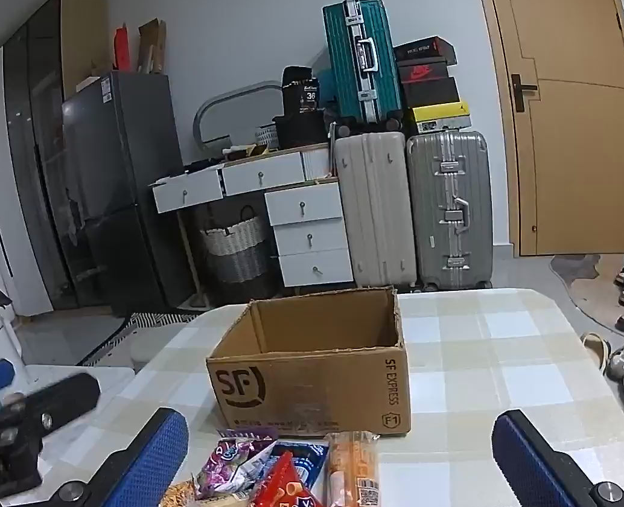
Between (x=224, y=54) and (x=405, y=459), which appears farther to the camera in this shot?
(x=224, y=54)

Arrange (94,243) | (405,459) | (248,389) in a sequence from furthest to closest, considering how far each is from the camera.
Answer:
(94,243) > (248,389) > (405,459)

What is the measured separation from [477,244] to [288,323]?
4.861 ft

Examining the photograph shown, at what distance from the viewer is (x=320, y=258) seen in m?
2.05

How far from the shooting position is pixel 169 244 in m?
2.50

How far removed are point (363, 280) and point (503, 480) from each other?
5.668 ft

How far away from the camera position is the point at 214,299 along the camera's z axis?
247.3 centimetres

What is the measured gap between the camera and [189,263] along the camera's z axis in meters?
2.56

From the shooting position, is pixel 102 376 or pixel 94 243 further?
pixel 94 243

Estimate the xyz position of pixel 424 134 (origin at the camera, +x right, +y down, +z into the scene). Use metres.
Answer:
(0.541, -0.602, 1.715)

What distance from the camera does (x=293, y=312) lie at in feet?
1.74

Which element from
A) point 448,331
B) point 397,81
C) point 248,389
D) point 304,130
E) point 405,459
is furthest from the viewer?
point 304,130

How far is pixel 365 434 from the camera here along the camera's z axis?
1.171 feet

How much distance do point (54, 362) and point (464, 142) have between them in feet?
9.40

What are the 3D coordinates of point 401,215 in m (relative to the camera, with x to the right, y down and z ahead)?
(0.438, -0.193, 1.804)

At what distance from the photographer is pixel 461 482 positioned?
0.29m

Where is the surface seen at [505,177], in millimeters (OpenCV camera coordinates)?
(1305, -566, 2267)

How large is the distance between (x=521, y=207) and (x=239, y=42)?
91.51 inches

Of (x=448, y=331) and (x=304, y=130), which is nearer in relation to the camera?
(x=448, y=331)

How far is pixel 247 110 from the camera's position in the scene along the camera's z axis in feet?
8.21

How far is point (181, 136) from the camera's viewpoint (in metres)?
2.69

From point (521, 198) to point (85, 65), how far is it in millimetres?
3418

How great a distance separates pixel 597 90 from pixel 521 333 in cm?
260.0
